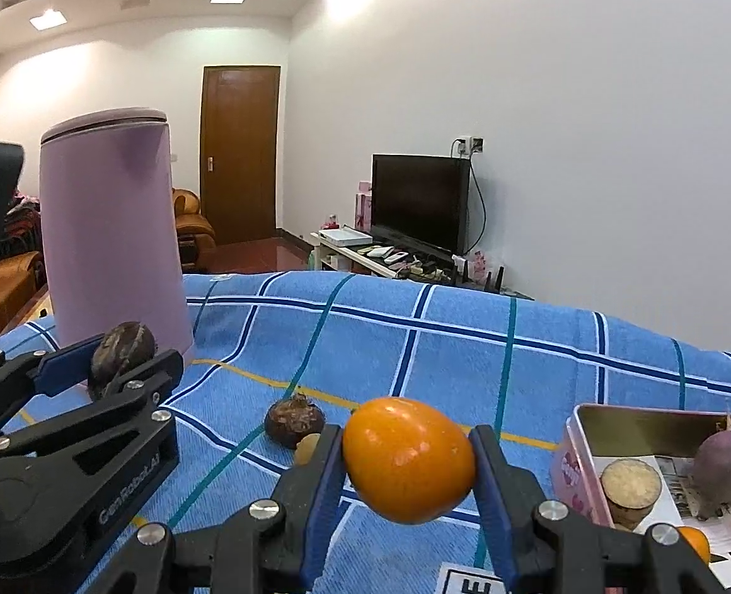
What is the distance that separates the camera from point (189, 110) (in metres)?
3.60

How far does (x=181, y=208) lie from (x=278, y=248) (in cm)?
116.8

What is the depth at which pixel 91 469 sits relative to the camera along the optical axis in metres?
0.08

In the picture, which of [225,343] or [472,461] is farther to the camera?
[225,343]

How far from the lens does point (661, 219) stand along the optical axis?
98.5cm

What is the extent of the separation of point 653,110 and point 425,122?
4.210 feet

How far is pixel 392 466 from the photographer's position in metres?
0.09

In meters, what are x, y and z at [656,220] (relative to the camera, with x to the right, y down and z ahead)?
(0.951, -0.286, 1.004)

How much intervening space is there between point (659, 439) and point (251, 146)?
4569 millimetres

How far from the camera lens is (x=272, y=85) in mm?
3953

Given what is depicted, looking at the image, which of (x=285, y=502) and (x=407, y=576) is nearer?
(x=285, y=502)

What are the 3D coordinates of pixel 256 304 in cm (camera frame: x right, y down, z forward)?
(-10.6, 0.6, 36.7)

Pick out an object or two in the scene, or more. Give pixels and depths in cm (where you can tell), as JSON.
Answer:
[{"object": "orange fruit", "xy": [408, 458], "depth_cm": 9.2}, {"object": "small tan fruit", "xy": [309, 448]}]

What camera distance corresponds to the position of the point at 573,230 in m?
1.31

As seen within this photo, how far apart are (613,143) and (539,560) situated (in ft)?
4.83

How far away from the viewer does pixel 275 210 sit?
4485 mm

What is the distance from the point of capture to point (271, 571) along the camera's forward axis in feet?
0.19

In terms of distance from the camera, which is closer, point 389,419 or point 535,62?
point 389,419
